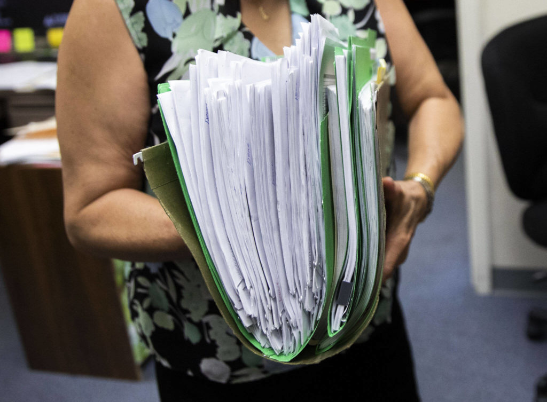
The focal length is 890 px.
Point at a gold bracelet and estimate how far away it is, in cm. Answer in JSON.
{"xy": [426, 187], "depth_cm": 90.0}
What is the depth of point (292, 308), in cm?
71.3
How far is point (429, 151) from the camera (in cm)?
96.8
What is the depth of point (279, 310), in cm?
71.5
